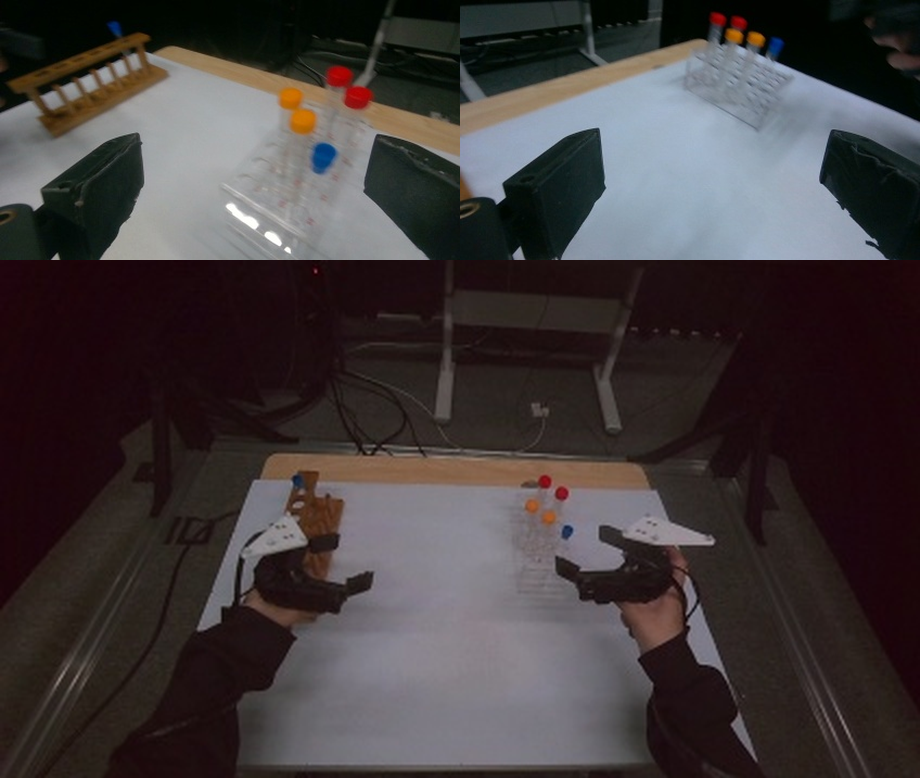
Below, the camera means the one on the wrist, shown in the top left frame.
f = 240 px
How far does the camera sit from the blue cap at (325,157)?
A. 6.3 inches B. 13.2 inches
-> A.
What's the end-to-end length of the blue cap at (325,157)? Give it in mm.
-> 21 millimetres
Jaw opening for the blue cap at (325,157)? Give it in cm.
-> 1.4 centimetres
